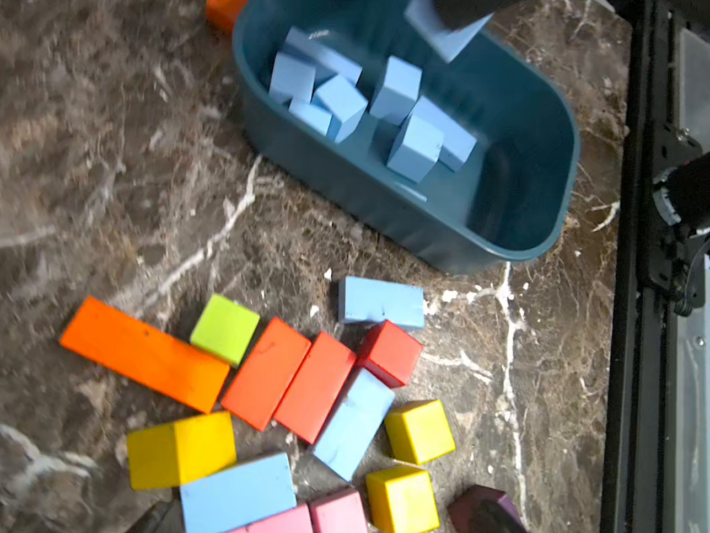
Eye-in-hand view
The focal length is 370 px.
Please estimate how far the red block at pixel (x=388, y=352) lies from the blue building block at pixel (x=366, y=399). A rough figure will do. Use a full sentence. The distance from the red block at pixel (x=388, y=352) to the blue building block at pixel (x=366, y=399) is 3 cm.
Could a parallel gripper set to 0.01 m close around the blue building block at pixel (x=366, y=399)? No.
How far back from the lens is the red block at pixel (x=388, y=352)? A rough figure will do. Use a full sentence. The camera is separated from the red block at pixel (x=388, y=352) by 23 cm.
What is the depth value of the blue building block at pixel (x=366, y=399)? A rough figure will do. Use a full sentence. In camera coordinates, the blue building block at pixel (x=366, y=399) has a depth of 24 cm.
